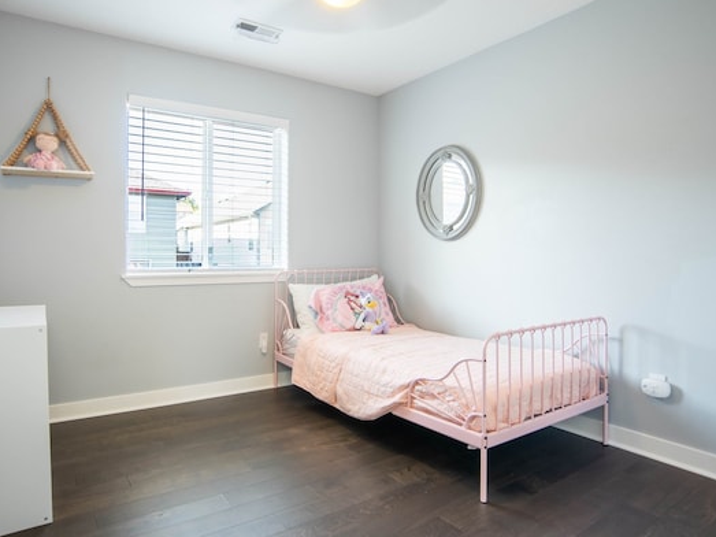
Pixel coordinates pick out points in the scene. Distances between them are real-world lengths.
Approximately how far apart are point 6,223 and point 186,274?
111 cm

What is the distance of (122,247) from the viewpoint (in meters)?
3.01

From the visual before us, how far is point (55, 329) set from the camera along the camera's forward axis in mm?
2819

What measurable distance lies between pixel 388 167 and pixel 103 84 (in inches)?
91.4

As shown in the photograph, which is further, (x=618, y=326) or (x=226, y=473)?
(x=618, y=326)

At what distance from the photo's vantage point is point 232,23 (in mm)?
2820

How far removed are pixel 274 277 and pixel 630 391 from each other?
244 centimetres

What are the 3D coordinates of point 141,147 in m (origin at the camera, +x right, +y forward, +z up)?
(-1.48, 3.10, 0.83)

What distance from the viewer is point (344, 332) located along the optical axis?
11.1 feet

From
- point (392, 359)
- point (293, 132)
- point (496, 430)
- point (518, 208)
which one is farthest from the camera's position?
point (293, 132)

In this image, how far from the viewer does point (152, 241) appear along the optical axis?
10.4 feet

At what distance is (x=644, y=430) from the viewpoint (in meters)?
2.61

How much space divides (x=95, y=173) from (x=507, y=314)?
113 inches

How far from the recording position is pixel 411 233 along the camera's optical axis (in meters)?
3.97

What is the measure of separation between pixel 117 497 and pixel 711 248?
9.70 ft

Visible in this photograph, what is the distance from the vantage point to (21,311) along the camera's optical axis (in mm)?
2158

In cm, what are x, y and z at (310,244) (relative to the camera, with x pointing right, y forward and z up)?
(-40, 388, 20)

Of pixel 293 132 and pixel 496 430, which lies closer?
pixel 496 430

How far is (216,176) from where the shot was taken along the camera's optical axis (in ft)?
11.3

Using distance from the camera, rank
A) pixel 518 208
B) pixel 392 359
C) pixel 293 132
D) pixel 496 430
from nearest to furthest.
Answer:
pixel 496 430, pixel 392 359, pixel 518 208, pixel 293 132

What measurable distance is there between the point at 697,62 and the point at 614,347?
150 cm

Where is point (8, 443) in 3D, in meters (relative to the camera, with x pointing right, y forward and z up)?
(-1.30, 1.68, -0.65)

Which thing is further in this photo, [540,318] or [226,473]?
[540,318]
